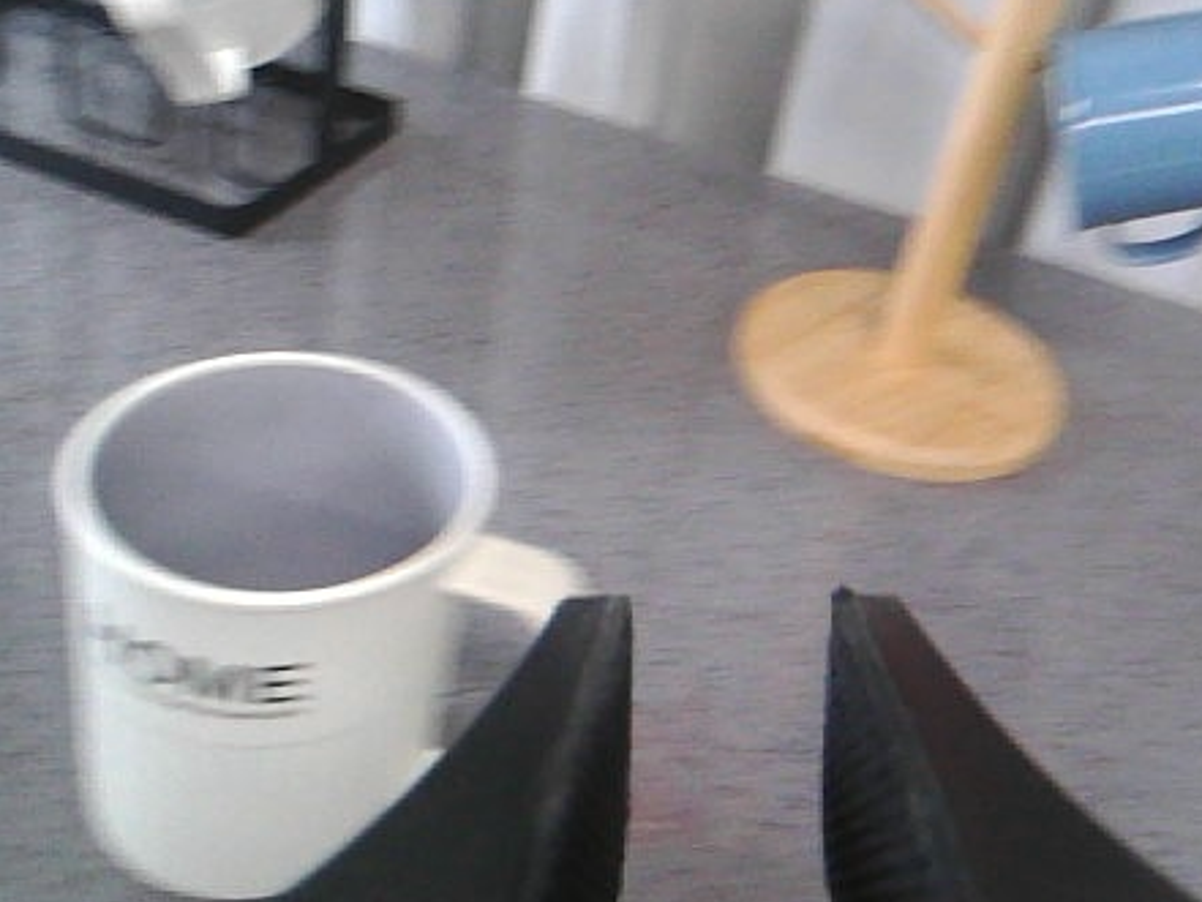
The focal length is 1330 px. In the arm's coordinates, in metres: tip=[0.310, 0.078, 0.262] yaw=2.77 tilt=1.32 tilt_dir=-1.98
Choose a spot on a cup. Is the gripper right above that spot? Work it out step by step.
Cup: at (276, 606)
Going straight down, the gripper lands: below the image
Gap right in the image ≈ -0.074 m
Gap up in the image ≈ 0.104 m
Image right, in the arm's axes = (cos(yaw), sin(yaw)) = (cos(2.77), sin(2.77)) = (-0.932, 0.363)
Image up, in the arm's axes = (-sin(yaw), cos(yaw)) = (-0.363, -0.932)
Move = gap right × image right + gap up × image up = -0.074 × (-0.932, 0.363) + 0.104 × (-0.363, -0.932) = (0.031, -0.124) m
New position = tip + move = (0.310, 0.078) + (0.031, -0.124) = (0.341, -0.046) m
Length of the move = √(0.031² + (-0.124)²) = 0.128 m
Lined up (within 0.02 m)? 0.128 ≥ 0.02, so no
